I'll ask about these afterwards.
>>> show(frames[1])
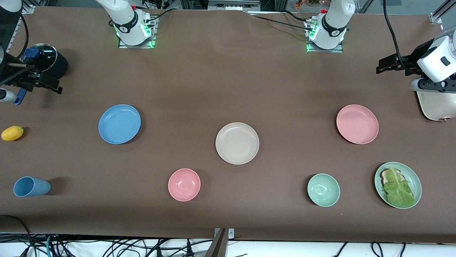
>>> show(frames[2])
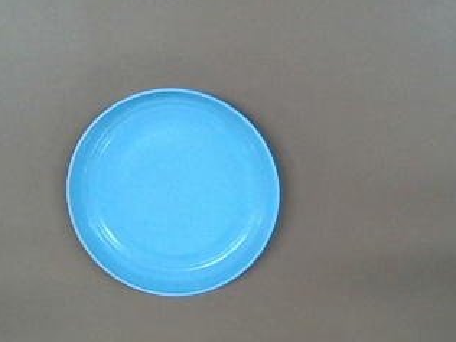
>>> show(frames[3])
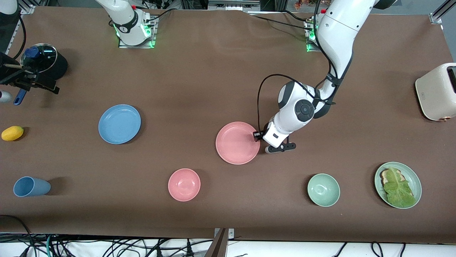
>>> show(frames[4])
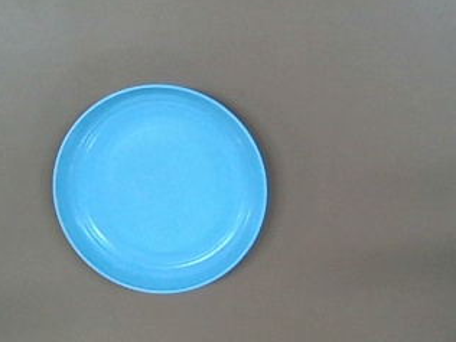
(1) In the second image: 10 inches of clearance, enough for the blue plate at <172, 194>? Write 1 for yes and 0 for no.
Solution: 1
